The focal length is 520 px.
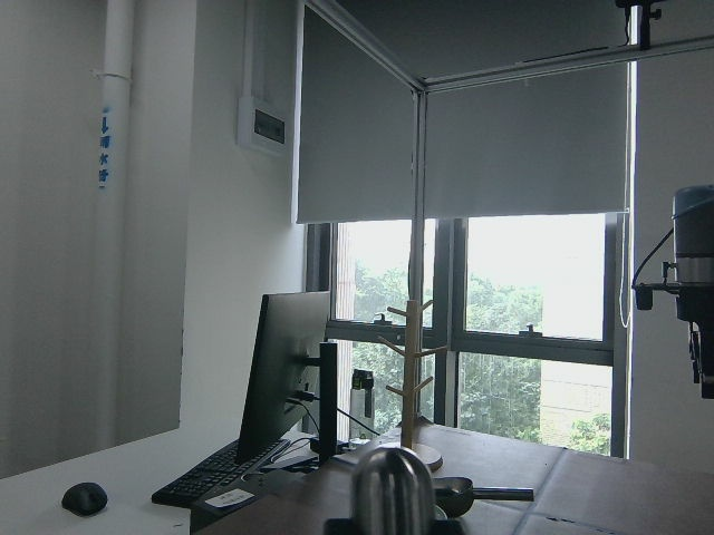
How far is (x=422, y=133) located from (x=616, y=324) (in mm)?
1578

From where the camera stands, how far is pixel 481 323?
281.1 cm

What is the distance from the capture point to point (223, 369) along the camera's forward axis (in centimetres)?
256.7

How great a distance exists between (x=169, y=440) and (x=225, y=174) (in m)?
1.44

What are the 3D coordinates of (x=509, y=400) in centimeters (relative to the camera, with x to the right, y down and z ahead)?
(79.7, 68.4, 272.7)

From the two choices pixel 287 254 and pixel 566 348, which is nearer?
pixel 566 348

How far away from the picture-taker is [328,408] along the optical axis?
3.887 feet

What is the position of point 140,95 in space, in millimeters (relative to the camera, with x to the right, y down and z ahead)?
(-1040, -839, 2479)

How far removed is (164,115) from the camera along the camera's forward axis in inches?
94.80

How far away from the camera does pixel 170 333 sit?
2361mm

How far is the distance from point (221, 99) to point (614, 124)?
1.82 m

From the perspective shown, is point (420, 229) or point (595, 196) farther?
point (595, 196)

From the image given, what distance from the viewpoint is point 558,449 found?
3.959ft

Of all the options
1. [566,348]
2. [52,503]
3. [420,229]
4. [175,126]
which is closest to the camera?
[52,503]

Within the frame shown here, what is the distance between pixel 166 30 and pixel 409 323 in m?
2.05

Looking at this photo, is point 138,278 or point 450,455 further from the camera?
point 138,278

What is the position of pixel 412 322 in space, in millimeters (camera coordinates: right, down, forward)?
(118, 112, 1118)

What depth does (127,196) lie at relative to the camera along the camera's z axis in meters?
2.50

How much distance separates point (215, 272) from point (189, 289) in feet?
0.61

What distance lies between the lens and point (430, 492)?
16.7 cm

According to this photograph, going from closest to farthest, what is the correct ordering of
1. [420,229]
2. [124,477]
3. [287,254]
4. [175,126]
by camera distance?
[124,477]
[420,229]
[175,126]
[287,254]

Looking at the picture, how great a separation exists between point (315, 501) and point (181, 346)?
5.274 ft

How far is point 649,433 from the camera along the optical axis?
2.16 m
